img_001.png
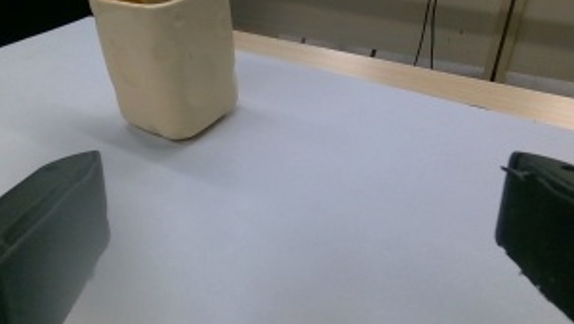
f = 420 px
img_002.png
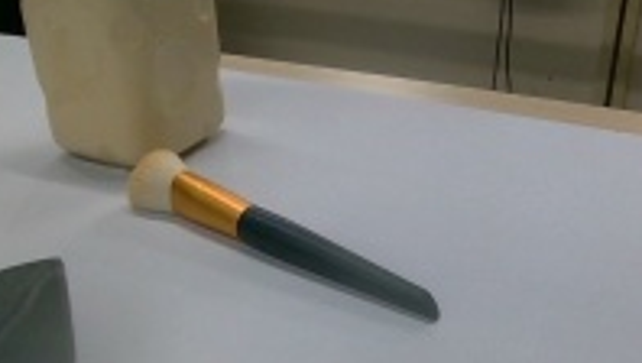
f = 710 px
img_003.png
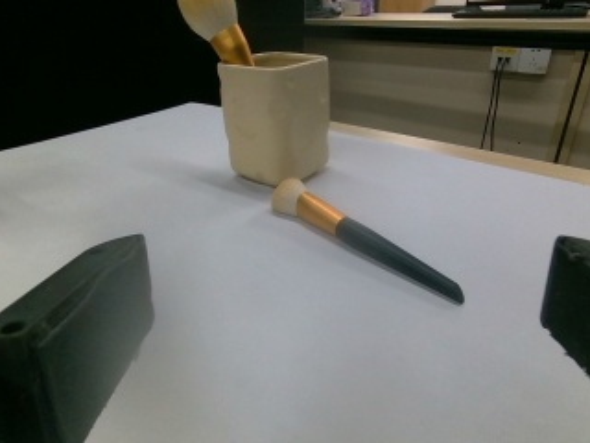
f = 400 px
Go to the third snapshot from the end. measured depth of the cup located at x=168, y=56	27.1 centimetres
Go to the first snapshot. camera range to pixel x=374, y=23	148.2 centimetres
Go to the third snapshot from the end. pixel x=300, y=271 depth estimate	22.0 centimetres
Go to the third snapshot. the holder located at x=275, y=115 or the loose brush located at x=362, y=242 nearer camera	The loose brush
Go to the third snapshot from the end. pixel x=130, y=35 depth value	26.9 centimetres
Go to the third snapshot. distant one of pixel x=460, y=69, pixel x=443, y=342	Pixel x=460, y=69
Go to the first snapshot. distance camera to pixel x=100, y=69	44.0 centimetres
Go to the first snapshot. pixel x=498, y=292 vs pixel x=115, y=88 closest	Pixel x=498, y=292
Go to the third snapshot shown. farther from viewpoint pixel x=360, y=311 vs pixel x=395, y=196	Pixel x=395, y=196
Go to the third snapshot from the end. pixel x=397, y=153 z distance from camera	30.1 centimetres
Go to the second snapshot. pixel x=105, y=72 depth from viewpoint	36.4 centimetres
